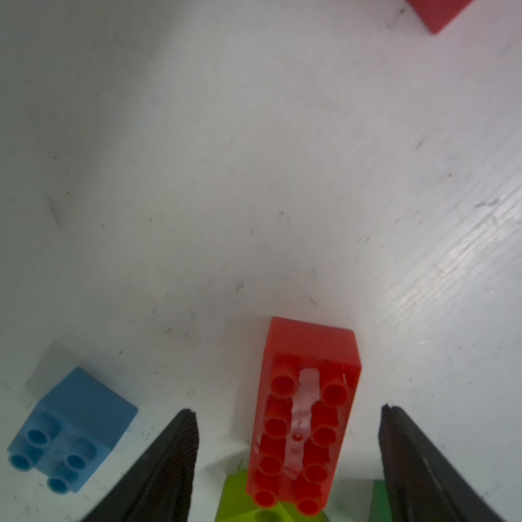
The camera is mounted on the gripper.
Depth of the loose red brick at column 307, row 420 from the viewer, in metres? 0.099
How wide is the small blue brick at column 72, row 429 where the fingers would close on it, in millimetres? 31
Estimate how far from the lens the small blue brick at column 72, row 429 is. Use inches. 4.2
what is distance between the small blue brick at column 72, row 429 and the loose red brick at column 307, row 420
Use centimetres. 8.7
